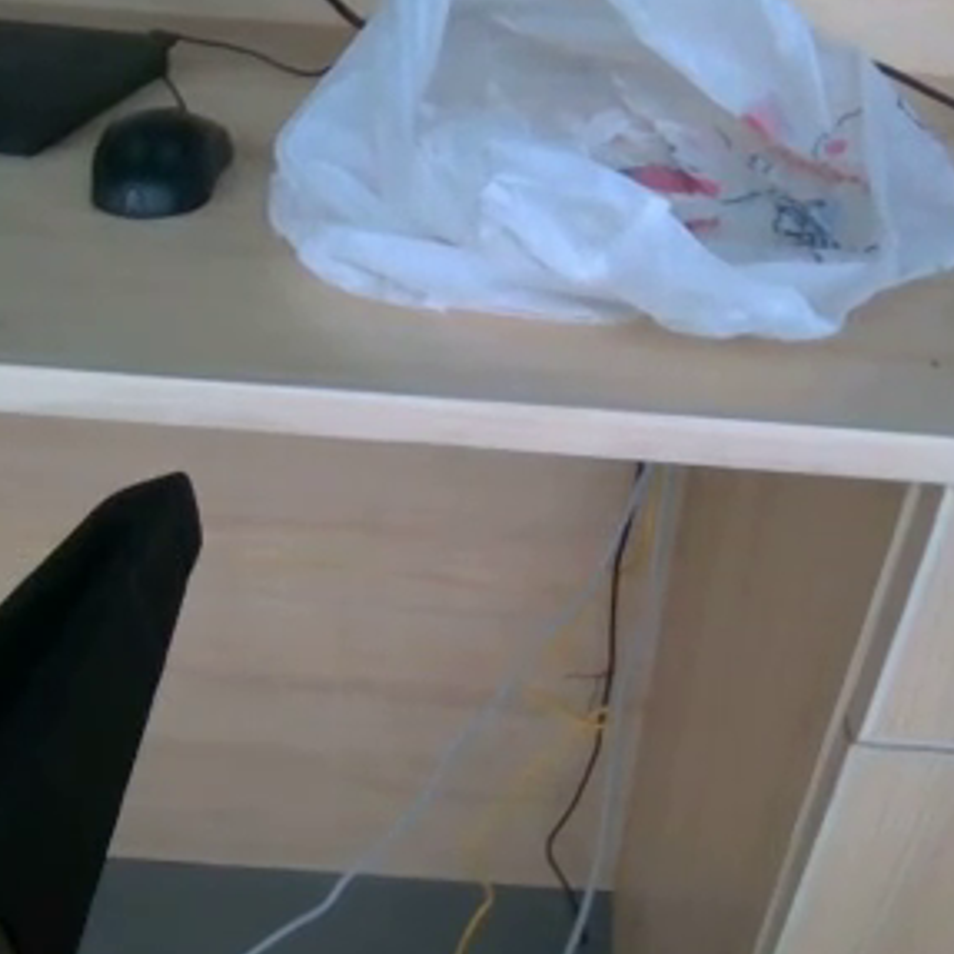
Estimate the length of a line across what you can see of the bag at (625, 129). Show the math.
Real size ≈ 29.3 cm
Edges: (293, 116), (938, 143)
Size in the image = √((938 − 293)² + (143 − 116)²) = 646 px
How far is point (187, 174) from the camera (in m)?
0.480
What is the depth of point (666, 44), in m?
0.565
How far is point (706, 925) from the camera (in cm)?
71.5
